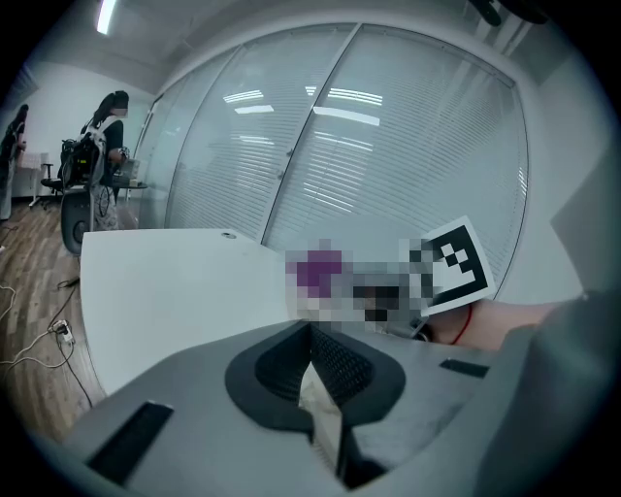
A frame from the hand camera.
**From the camera's point of view, which is nearer: the surface at (252,160) or the surface at (402,172)?**
The surface at (402,172).

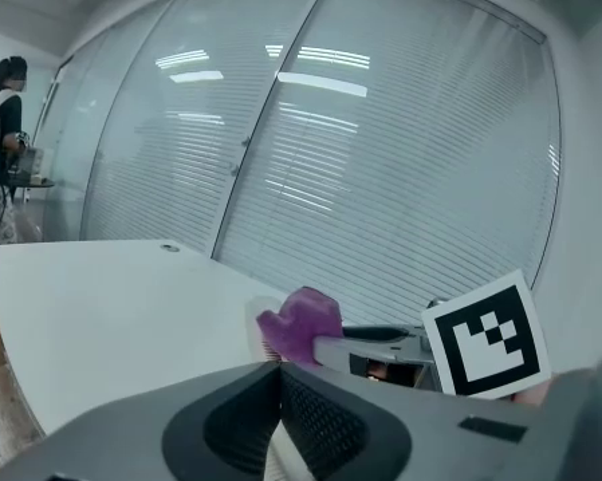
**From the camera's point of view, which is nearer: the surface at (191,205) or the surface at (172,255)?**
The surface at (172,255).

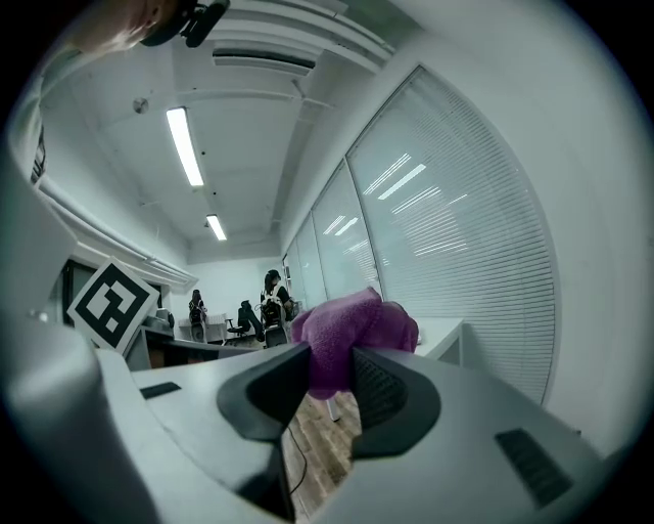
**From the camera's point of view, which is nearer: the surface at (339,192) or the surface at (309,157)?**
The surface at (339,192).

